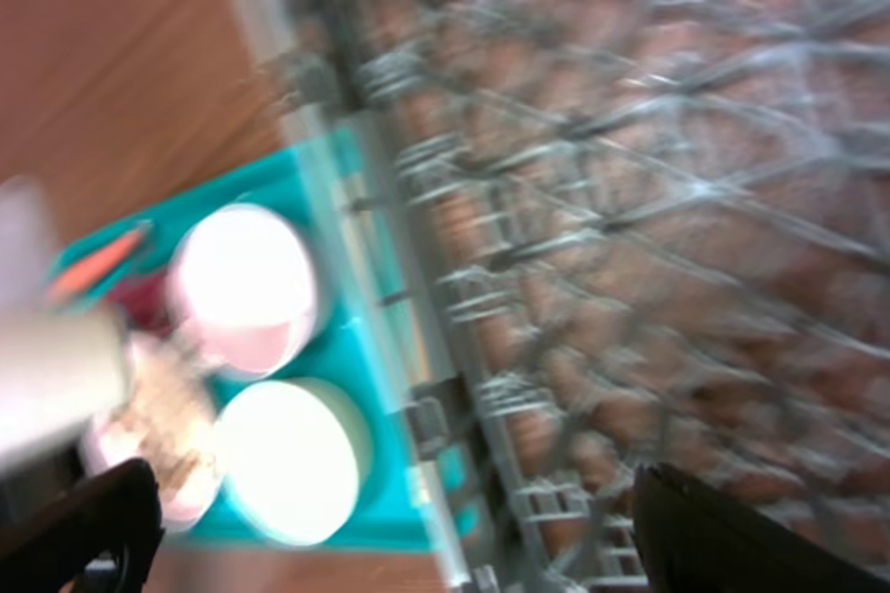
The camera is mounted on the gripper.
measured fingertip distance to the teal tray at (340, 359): 31.4 centimeters
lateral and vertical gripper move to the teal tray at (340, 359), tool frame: left by 4.4 centimeters, down by 14.3 centimeters
